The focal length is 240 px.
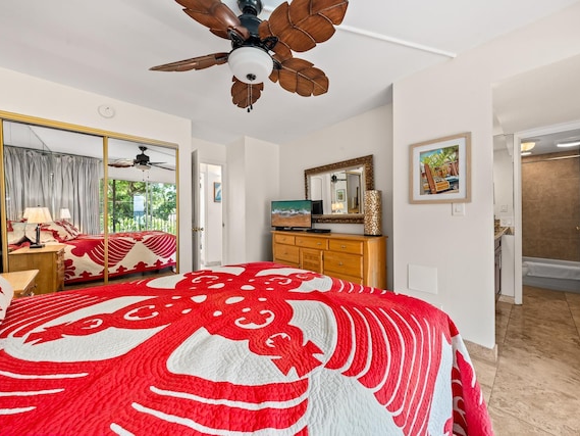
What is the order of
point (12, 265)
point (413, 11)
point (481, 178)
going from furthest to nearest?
point (12, 265) > point (481, 178) > point (413, 11)

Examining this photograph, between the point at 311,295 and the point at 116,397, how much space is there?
0.81 metres

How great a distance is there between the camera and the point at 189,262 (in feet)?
11.2

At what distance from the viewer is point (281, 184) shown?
14.7 feet

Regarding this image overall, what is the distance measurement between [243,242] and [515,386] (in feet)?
11.5

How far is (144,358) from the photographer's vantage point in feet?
2.22

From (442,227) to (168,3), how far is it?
2.61m

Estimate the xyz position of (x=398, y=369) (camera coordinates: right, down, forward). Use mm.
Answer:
(335, 467, 757)

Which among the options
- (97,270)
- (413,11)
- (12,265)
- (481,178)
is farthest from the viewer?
(97,270)

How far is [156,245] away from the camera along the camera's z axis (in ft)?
10.4

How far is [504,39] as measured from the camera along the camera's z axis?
182 cm

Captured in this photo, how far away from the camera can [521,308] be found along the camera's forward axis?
9.52ft

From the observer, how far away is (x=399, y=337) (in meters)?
0.85

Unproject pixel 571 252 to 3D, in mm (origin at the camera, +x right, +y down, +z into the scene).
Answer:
(5015, 620, 4352)

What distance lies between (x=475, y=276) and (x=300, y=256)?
195 centimetres

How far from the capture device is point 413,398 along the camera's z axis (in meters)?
0.77

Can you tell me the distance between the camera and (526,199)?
479 centimetres

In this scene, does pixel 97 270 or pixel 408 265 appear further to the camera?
pixel 97 270

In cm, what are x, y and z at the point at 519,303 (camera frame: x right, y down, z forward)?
(285, 106, 303)

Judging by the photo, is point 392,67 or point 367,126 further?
point 367,126

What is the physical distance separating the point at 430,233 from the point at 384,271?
2.79 ft

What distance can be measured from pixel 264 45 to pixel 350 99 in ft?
5.32

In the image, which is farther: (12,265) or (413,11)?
(12,265)
